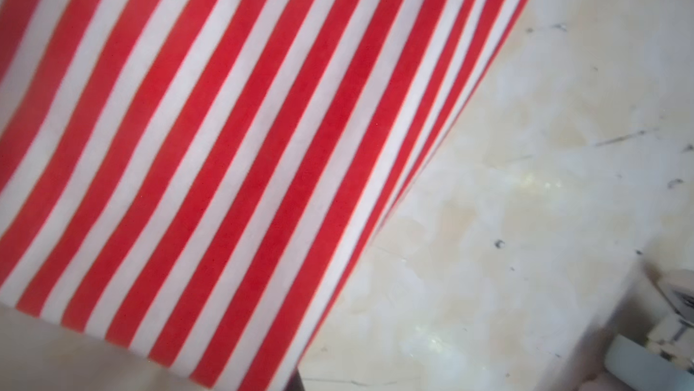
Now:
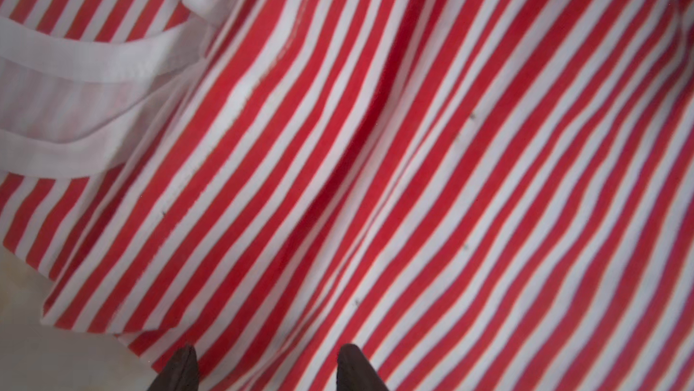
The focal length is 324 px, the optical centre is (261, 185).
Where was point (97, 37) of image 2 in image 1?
out of view
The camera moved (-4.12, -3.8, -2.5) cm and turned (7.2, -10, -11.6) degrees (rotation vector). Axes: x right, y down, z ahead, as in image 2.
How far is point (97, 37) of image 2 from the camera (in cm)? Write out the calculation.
Match in image 1: out of view, so can't triangulate
Depth ≈ 11.0 cm
